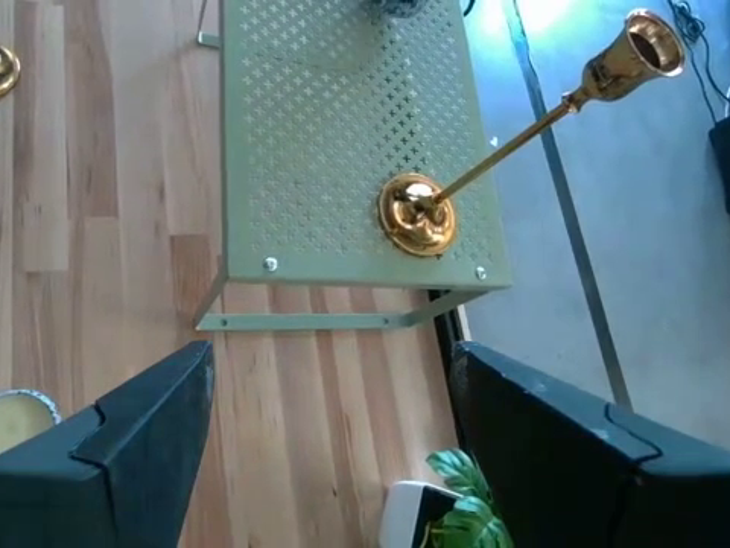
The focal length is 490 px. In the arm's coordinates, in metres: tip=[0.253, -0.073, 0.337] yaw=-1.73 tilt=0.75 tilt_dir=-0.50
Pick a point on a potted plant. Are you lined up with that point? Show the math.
Potted plant: at (415, 524)
Going straight down, the gripper lands at: (186, 424)
Error right in the image ≈ 0.183 m
Error up in the image ≈ -0.077 m
Image right, in the arm's axes = (cos(yaw), sin(yaw)) = (cos(-1.73), sin(-1.73)) = (-0.159, -0.987)
Image up, in the arm's axes = (-sin(yaw), cos(yaw)) = (0.987, -0.159)
Move = error right × image right + error up × image up = 0.183 × (-0.159, -0.987) + (-0.077) × (0.987, -0.159) = (-0.105, -0.168) m
New position = tip + move = (0.253, -0.073) + (-0.105, -0.168) = (0.148, -0.241) m
Length of the move = √((-0.105)² + (-0.168)²) = 0.198 m
Lined up (within 0.02 m)? 0.198 ≥ 0.02, so no
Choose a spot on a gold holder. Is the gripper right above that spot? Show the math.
Gold holder: at (642, 58)
Going straight down, the gripper lands at: (186, 424)
Error right in the image ≈ 0.144 m
Error up in the image ≈ 0.134 m
Image right, in the arm's axes = (cos(yaw), sin(yaw)) = (cos(-1.73), sin(-1.73)) = (-0.159, -0.987)
Image up, in the arm's axes = (-sin(yaw), cos(yaw)) = (0.987, -0.159)
Move = error right × image right + error up × image up = 0.144 × (-0.159, -0.987) + 0.134 × (0.987, -0.159) = (0.109, -0.163) m
New position = tip + move = (0.253, -0.073) + (0.109, -0.163) = (0.362, -0.236) m
Length of the move = √(0.109² + (-0.163)²) = 0.196 m
Lined up (within 0.02 m)? 0.196 ≥ 0.02, so no
